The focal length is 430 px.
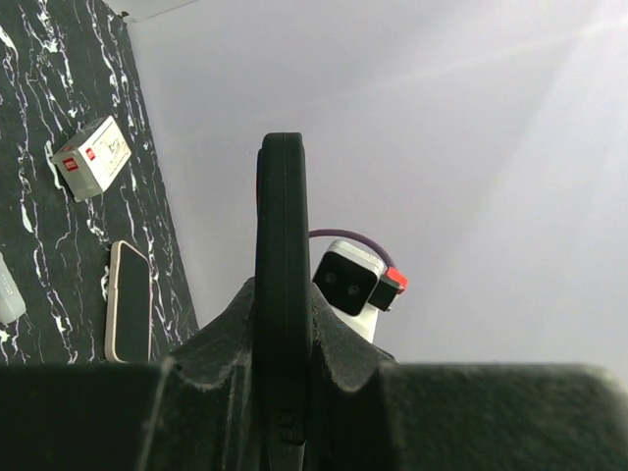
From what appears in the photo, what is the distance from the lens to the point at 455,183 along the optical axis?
2.367 ft

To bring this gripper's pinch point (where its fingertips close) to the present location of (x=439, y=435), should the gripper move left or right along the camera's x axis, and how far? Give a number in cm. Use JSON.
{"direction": "right", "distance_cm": 2.0}

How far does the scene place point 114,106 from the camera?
596 millimetres

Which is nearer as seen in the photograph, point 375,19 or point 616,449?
point 616,449

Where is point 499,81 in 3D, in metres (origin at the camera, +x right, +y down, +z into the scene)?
(0.304, -0.252, 0.713)

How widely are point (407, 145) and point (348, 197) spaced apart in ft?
0.432

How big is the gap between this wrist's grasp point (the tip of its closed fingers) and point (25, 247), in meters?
0.321

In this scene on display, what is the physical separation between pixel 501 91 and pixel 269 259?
2.398ft

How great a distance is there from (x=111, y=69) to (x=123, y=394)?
27.65 inches

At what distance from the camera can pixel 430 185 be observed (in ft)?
2.379

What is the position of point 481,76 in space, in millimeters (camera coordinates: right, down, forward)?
(275, -263, 716)

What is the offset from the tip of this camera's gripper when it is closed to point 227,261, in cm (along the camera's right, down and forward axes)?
(-14.4, 2.7, 60.0)

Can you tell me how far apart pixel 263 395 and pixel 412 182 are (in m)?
0.671

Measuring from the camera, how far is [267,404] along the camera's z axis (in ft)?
0.308

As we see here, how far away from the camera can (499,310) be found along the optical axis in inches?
28.16

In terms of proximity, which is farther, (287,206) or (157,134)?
(157,134)

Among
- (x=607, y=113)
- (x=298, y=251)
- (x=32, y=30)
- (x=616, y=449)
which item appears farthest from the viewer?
(x=607, y=113)

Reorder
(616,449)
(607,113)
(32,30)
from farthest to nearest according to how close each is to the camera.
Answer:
(607,113) > (32,30) > (616,449)

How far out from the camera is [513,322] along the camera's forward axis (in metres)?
0.714

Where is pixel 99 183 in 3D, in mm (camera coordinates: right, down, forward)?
(-233, -57, 447)

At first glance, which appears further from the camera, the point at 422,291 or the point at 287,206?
the point at 422,291

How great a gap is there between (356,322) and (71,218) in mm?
324

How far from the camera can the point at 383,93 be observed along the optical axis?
2.400 feet

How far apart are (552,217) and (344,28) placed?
468 mm

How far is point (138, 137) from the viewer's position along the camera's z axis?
65.7 centimetres

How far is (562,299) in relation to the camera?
70.8cm

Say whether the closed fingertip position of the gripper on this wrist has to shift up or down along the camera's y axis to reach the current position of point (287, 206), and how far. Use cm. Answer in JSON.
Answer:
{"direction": "up", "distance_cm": 2.6}
